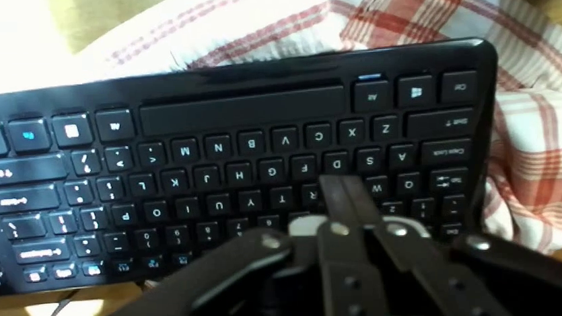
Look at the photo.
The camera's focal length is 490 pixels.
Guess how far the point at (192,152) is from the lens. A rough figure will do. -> It's roughly 0.28 m from the lens.
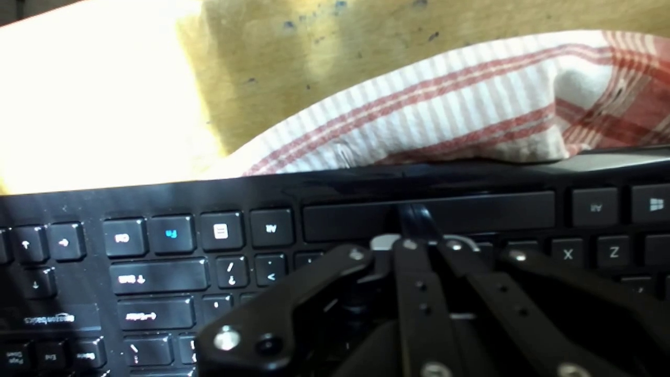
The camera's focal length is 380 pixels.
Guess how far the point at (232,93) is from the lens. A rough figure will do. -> It's roughly 0.18 m from the lens.
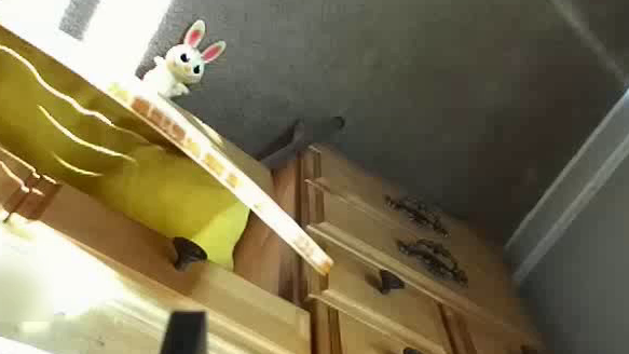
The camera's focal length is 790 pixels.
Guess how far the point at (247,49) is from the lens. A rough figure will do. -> It's roughly 1.24 m from the lens.
